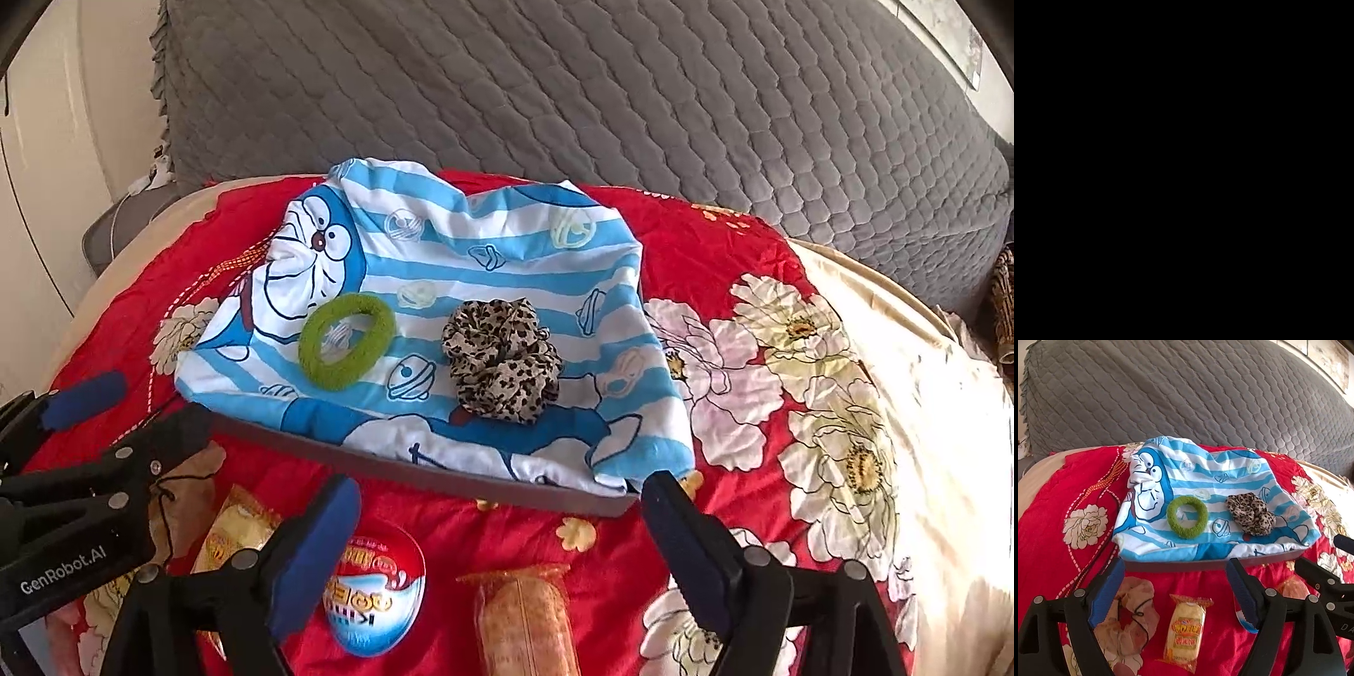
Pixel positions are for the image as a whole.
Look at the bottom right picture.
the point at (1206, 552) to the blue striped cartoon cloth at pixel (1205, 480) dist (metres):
0.20
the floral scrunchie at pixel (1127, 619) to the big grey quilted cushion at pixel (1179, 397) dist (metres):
0.59
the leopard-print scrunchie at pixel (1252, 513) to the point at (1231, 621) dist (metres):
0.17
